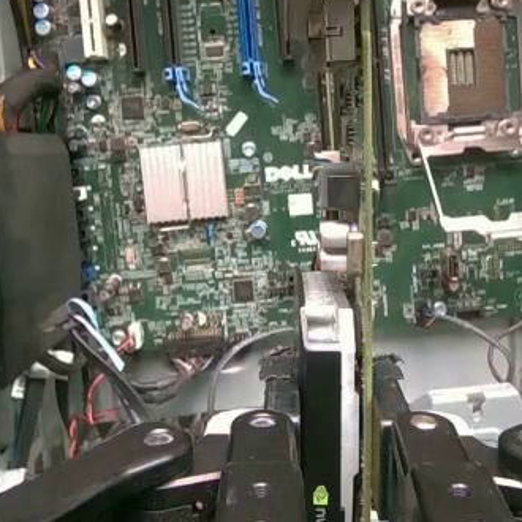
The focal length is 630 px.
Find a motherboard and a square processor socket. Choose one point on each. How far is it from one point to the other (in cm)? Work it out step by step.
Motherboard: at (442, 102), depth ~ 34.6 cm
Square processor socket: at (462, 59), depth ~ 34.6 cm
Gap in the image plane ~ 2.6 cm
Depth gap = 34.6 - 34.6 = 0.0 cm
Straight-line distance = sqrt(gap in the image plane**2 + depth gap**2) = sqrt(2.6**2 + 0.0**2) = 2.6 cm
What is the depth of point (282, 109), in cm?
34.5
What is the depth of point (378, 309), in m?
0.356
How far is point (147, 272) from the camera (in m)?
0.349
